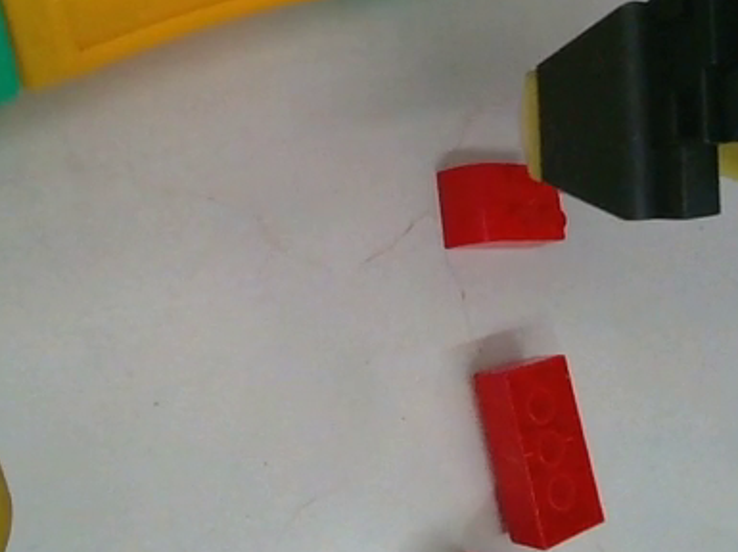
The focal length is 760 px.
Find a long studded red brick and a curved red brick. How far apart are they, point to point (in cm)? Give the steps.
Long studded red brick: at (537, 445), depth ~ 27.4 cm
Curved red brick: at (499, 207), depth ~ 29.3 cm
Offset in the image plane ~ 8.7 cm
Depth offset = 29.3 - 27.4 = 1.9 cm
Distance = sqrt(offset in the image plane**2 + depth offset**2) = sqrt(8.7**2 + 1.9**2) = 8.9 cm
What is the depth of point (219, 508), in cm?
23.6
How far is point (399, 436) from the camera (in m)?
0.27
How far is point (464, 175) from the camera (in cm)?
29.5
